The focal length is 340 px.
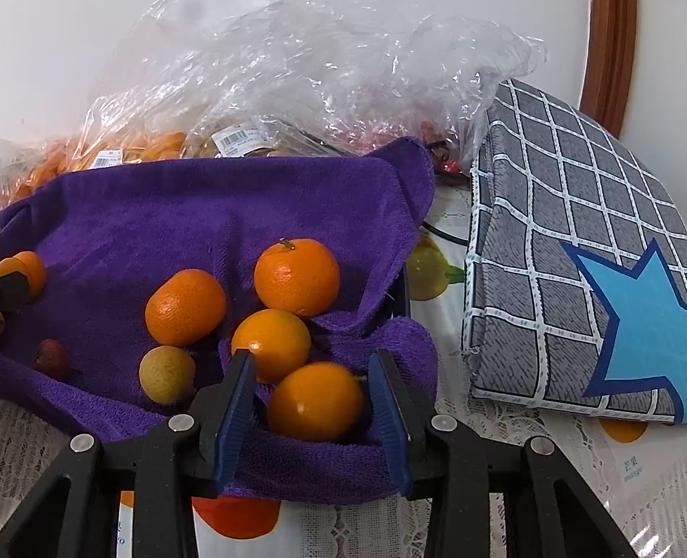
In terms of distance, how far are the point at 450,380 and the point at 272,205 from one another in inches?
6.82

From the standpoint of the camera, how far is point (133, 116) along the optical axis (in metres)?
0.29

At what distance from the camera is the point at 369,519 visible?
0.11 metres

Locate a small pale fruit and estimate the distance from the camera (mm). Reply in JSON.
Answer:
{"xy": [167, 374], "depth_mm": 124}

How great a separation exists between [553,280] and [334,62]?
257mm

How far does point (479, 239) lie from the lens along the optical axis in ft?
0.64

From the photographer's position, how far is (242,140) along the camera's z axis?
27.6 centimetres

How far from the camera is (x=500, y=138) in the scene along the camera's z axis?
22.1 cm

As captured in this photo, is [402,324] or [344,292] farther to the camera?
[344,292]

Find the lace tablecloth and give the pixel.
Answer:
(599, 485)

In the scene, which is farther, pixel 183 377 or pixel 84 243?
pixel 84 243

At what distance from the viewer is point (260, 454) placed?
0.315 ft

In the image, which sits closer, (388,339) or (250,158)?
(388,339)

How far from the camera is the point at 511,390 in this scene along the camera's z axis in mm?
129

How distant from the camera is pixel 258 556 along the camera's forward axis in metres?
0.09

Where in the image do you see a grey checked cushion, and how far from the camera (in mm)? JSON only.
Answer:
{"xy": [581, 250], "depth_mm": 190}

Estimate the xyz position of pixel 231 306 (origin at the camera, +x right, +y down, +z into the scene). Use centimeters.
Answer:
(-6.0, 1.5, 17.3)

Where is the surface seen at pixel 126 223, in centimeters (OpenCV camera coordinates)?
(-17.8, -4.6, 23.5)

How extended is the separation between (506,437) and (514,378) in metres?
0.03

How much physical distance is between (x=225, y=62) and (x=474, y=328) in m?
0.34
